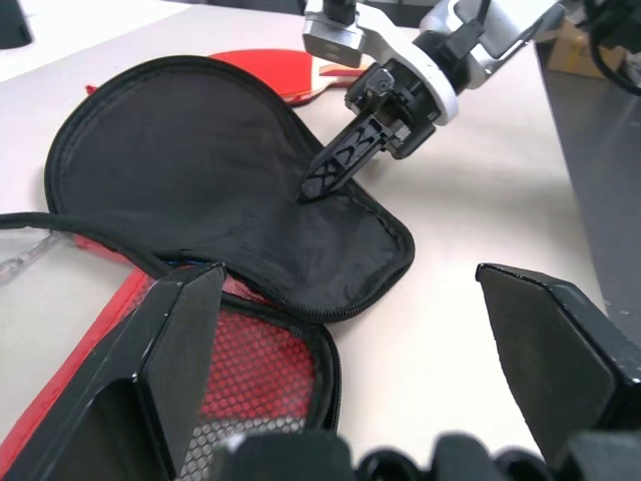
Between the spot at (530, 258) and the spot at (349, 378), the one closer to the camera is the spot at (349, 378).
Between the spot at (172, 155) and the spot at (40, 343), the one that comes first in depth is the spot at (40, 343).
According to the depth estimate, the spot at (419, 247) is 269 mm from the camera.
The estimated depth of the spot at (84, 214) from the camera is 238 mm.
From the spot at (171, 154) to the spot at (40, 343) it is 138 mm.
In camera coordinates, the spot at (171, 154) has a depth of 269 mm.
